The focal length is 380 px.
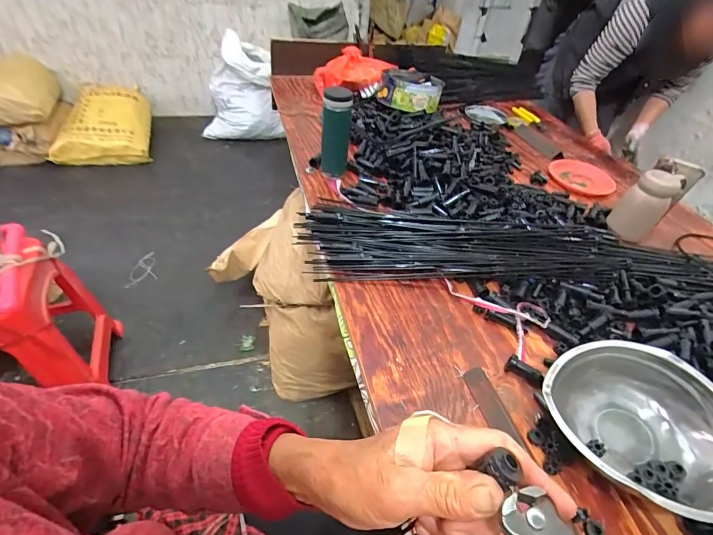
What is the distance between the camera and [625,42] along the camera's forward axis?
1.526 metres

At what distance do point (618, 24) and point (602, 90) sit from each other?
341 millimetres

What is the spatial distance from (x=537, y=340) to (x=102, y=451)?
56.6 cm

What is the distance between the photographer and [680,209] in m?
0.934

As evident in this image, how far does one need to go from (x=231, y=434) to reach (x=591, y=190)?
1.069m

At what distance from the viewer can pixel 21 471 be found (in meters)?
0.220

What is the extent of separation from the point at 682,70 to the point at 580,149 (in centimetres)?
91.9

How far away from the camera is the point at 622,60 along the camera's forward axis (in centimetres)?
153.9

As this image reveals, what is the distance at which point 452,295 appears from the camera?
2.110 feet

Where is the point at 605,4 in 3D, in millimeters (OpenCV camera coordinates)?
(1107, -1168, 1678)

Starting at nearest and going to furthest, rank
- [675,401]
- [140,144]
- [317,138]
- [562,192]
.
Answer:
[675,401]
[562,192]
[317,138]
[140,144]

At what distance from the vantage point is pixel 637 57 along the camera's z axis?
5.248 feet

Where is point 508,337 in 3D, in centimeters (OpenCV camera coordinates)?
(23.5, 10.9, 58.4)

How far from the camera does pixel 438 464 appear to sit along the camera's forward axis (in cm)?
22.9

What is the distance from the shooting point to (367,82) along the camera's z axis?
4.211ft

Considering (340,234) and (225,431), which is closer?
(225,431)

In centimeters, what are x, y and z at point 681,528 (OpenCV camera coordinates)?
(36.4, 29.2, 42.3)

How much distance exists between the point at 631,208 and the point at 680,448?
1.689 feet

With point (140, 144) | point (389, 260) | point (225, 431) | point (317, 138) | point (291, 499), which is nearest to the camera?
point (291, 499)

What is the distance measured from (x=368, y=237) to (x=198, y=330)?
113.9 cm

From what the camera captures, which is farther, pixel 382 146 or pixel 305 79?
pixel 305 79

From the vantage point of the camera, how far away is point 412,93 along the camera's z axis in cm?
112.8

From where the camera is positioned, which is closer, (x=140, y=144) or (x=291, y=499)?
(x=291, y=499)
